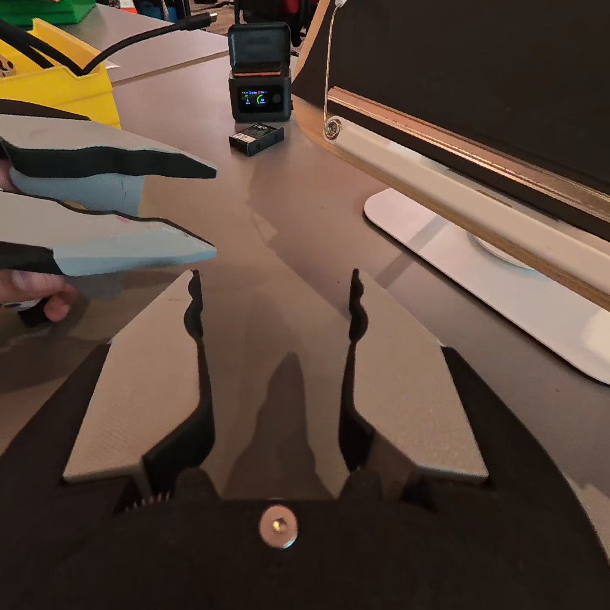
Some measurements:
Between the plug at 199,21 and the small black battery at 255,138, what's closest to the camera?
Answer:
The plug sits closer.
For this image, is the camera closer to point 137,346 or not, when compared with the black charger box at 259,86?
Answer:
yes
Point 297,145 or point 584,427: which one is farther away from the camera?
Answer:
It's point 297,145.
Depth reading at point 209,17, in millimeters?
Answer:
Maybe 282 mm.
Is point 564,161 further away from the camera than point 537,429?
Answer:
no
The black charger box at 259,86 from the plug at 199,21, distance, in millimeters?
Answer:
About 100 mm apart.
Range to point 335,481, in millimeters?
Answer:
Estimated at 162 mm.
